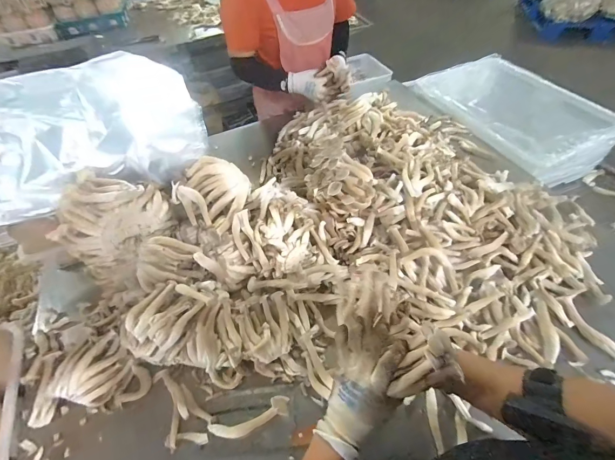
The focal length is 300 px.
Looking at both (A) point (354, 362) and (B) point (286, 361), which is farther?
(B) point (286, 361)

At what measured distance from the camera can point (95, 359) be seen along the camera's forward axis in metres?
0.577

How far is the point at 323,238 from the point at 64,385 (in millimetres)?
576

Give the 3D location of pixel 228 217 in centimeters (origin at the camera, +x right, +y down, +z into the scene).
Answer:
(-17.7, -2.9, 67.3)

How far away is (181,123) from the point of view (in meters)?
0.702

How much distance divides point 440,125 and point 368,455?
100.2 cm

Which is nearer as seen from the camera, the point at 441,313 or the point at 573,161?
the point at 441,313

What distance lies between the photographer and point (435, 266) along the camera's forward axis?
68.3 cm

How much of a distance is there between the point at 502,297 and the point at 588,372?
198mm

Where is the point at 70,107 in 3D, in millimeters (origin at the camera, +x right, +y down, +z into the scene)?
(-529, -273, 666)

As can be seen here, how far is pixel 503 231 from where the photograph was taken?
708 mm

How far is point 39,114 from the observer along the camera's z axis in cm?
64.6

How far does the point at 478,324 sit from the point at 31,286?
4.335ft

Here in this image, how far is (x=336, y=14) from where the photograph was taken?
1041mm

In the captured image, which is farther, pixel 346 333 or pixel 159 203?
pixel 159 203

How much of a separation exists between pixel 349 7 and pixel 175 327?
3.783ft

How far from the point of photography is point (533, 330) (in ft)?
2.042

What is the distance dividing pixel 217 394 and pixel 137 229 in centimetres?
37.2

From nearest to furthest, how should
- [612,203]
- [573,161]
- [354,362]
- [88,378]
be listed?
1. [354,362]
2. [88,378]
3. [573,161]
4. [612,203]

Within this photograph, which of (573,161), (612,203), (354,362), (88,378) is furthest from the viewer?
(612,203)

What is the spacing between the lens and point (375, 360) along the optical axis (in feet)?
1.328

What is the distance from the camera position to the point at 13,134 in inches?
24.11

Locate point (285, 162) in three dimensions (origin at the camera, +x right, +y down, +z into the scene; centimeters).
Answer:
(-7.1, -22.3, 99.0)
